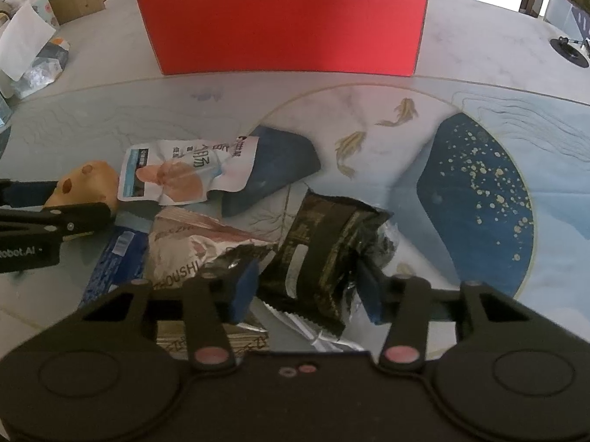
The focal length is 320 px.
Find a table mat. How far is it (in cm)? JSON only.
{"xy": [532, 238], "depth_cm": 20.1}
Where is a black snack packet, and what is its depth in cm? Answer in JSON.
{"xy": [324, 259], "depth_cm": 13.3}
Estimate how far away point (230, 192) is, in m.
0.212
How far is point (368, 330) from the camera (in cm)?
17.4
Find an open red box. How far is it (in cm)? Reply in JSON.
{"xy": [285, 25], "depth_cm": 27.5}
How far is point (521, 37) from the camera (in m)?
0.390
